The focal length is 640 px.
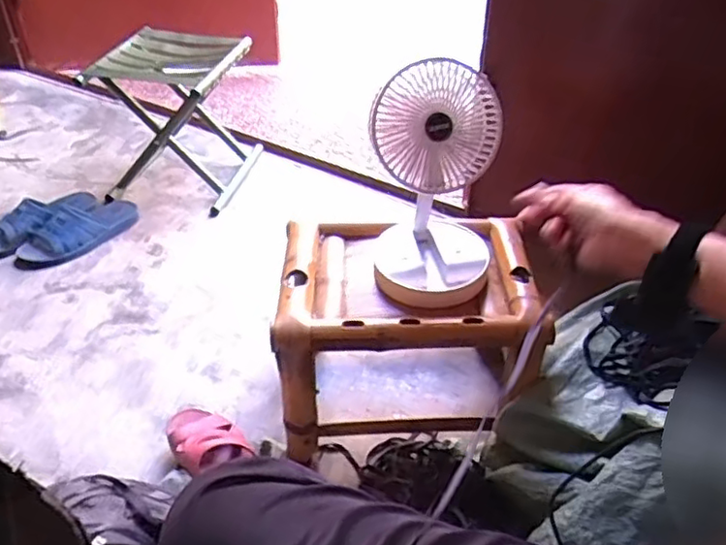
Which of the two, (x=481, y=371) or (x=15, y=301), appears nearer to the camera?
(x=481, y=371)

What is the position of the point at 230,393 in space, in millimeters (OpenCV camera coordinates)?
(-215, 196, 1068)

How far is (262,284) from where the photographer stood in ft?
4.149

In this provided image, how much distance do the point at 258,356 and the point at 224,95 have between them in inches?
45.51

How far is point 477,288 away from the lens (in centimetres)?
85.3

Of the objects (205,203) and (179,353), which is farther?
(205,203)

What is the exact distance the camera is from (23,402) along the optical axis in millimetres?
1066

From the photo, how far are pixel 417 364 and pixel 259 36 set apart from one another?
4.765 ft

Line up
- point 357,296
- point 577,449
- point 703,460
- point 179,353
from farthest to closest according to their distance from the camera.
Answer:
point 179,353, point 357,296, point 577,449, point 703,460

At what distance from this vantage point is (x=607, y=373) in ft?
2.763

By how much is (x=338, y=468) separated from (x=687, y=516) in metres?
0.472

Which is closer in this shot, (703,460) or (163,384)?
(703,460)

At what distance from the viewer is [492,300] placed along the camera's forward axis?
87.3 cm

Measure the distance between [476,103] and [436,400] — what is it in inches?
19.69

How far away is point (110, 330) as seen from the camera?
117.0 centimetres

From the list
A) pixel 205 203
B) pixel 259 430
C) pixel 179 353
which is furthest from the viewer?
pixel 205 203

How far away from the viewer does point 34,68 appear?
206.5cm

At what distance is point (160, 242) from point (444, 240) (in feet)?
2.346

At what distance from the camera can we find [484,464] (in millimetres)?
885

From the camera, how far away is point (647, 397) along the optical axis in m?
0.776

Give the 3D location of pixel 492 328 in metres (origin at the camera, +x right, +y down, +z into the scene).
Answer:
(0.168, 0.071, 0.817)

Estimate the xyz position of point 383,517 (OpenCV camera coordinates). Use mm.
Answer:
(14, 158, 420)

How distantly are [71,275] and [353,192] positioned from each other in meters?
0.656
